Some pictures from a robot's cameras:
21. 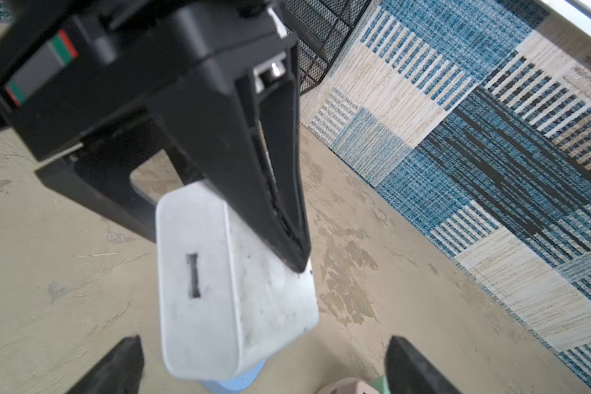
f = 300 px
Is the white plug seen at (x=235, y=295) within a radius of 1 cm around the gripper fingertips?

Nope

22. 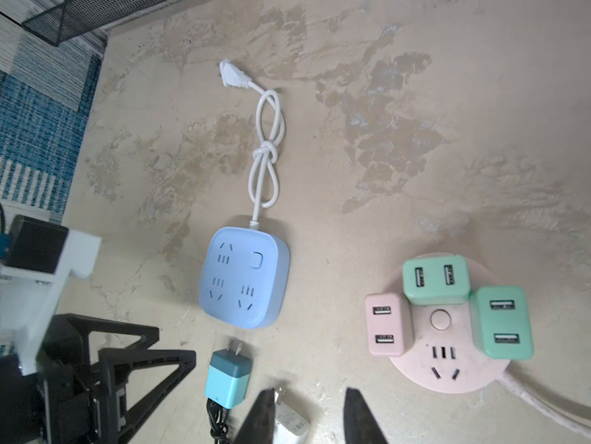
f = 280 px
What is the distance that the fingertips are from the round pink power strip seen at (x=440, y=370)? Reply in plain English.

Distance from the fingertips to the round pink power strip seen at (x=440, y=370): 16.3 cm.

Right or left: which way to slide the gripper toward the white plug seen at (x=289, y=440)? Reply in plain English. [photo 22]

Relative to my fingers, the white plug seen at (x=289, y=440) is on my left.

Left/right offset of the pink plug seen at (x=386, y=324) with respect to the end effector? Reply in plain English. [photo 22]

Measured sideways from the fingers, the position of the pink plug seen at (x=386, y=324) is 5.1 cm right.

